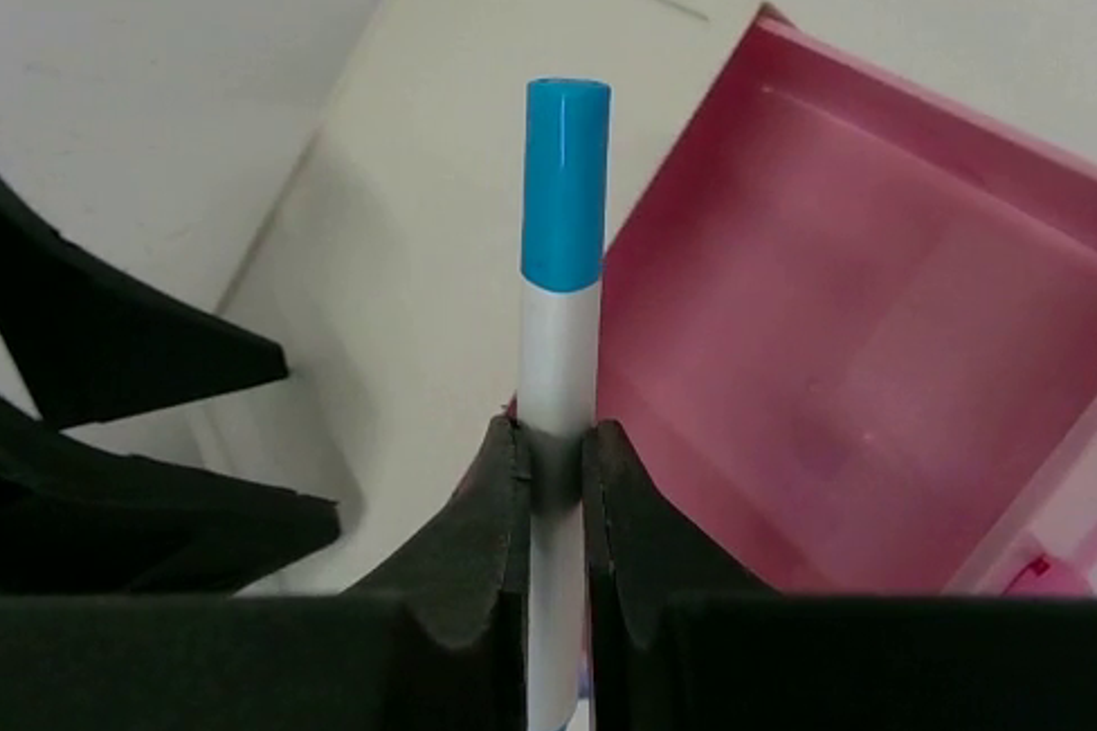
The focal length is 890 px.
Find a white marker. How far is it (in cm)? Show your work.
Position in the image: (565, 185)
Edge pixels: (517, 414), (593, 418)
Span in the image = √((593 − 517)² + (418 − 414)²) = 76 px
Physical span ≈ 1.2 cm
Distance = focal length × physical span ÷ span in the image = 890 × 1.2 ÷ 76 = 14.1 cm
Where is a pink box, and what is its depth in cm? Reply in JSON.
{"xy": [913, 349], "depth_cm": 24.1}
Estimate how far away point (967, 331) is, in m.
0.232
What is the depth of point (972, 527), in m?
0.220
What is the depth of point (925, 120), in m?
0.212
